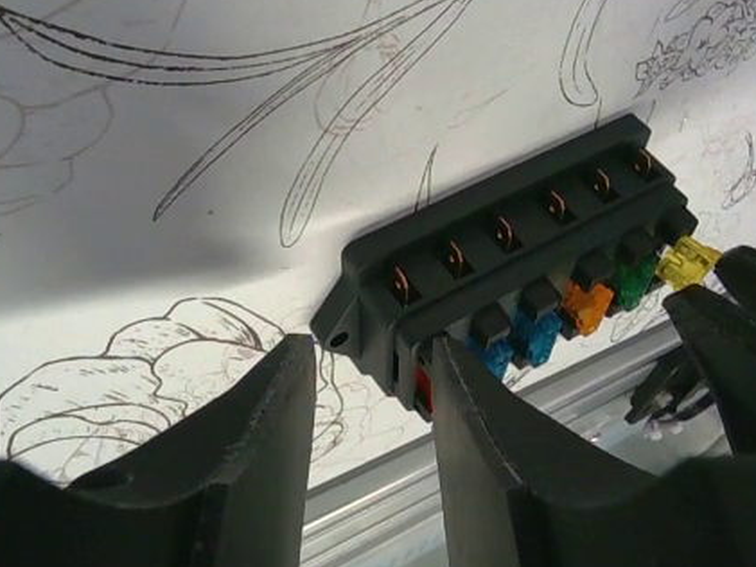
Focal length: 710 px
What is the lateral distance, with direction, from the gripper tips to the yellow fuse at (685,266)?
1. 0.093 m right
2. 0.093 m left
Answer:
1.
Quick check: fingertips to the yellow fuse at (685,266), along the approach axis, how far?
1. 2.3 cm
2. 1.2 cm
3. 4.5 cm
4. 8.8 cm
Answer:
3.
